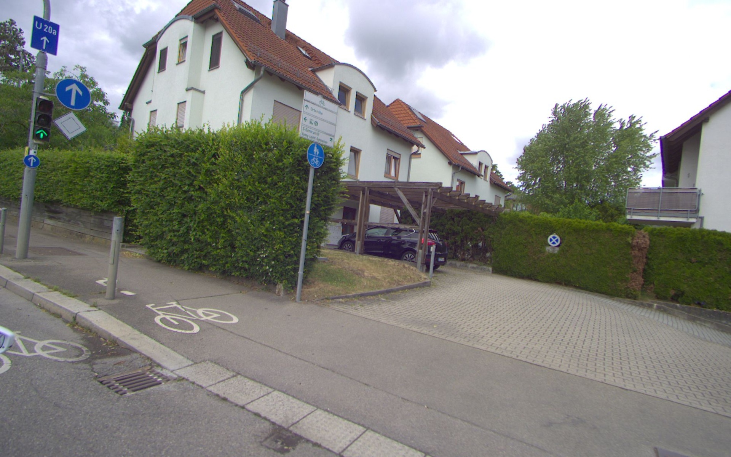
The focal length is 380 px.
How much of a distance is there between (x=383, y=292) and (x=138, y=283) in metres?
4.78

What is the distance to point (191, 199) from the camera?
7997 millimetres

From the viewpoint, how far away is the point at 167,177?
816 centimetres

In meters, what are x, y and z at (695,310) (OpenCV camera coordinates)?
(10.28, 2.18, 11.75)

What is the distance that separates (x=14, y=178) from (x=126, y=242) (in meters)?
7.78

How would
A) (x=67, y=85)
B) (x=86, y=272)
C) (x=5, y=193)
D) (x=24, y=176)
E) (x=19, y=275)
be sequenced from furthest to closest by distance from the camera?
(x=5, y=193)
(x=24, y=176)
(x=67, y=85)
(x=86, y=272)
(x=19, y=275)

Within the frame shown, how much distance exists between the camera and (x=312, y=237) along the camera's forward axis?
7279 mm

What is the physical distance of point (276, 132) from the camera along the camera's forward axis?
712 centimetres

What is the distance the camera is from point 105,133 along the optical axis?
29.9 meters

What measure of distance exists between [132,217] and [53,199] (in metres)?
4.19

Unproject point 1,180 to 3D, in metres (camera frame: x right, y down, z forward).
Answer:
(-14.39, -2.20, 14.77)

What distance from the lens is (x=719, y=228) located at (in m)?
13.7

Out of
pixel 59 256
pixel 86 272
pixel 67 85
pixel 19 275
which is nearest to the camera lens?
pixel 19 275

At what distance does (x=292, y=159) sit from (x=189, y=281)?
3183mm

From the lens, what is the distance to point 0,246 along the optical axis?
9027 millimetres

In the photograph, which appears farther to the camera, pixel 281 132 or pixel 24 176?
pixel 24 176

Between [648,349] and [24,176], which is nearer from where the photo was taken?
[648,349]

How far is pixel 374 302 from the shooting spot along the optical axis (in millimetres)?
7615

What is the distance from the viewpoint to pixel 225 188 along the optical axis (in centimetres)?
715

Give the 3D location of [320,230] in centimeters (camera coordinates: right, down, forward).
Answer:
(-92, -15, 733)

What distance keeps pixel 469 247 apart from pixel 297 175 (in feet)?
35.8

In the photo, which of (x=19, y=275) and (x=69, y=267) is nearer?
(x=19, y=275)

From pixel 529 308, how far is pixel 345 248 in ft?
23.1
